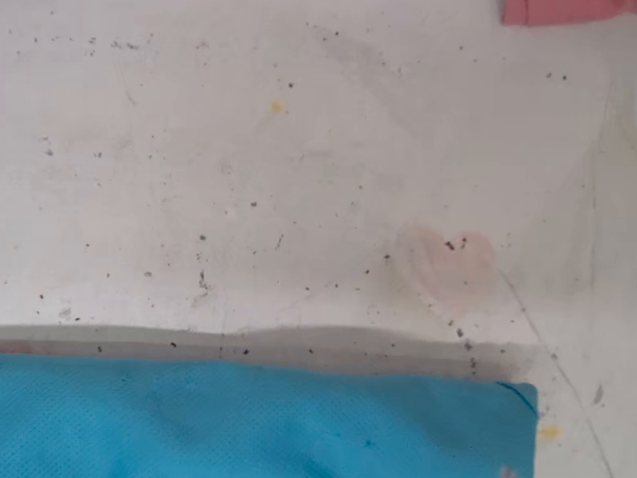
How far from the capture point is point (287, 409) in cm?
17.6

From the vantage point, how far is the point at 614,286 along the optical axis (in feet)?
0.733

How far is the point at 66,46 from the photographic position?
0.203 m

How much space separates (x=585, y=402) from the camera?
0.713ft

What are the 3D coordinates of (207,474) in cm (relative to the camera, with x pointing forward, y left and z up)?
(17.1, 3.8, -7.4)

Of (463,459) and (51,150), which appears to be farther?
(51,150)

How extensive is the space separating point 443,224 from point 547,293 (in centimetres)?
4.7

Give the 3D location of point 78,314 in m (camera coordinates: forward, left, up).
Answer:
(0.194, 0.093, -0.027)

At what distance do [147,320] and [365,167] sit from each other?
10.0 cm

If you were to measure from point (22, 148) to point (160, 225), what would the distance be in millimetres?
60

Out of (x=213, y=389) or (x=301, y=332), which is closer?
(x=213, y=389)

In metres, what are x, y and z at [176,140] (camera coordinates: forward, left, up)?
(0.206, 0.056, 0.034)

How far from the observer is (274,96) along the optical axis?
0.697 feet

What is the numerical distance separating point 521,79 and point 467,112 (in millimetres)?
24

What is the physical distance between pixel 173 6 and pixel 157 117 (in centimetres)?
4.1

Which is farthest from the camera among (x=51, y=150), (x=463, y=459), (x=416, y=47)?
(x=416, y=47)

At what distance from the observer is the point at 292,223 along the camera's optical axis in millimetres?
209

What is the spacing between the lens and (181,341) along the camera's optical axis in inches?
7.83

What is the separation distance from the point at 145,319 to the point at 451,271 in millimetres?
118

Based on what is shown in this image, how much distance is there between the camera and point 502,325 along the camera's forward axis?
0.216 m

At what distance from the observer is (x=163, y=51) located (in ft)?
0.684

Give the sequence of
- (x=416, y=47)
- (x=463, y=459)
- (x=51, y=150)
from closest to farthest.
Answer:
(x=463, y=459) → (x=51, y=150) → (x=416, y=47)

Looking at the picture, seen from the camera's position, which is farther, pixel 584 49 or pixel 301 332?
pixel 584 49
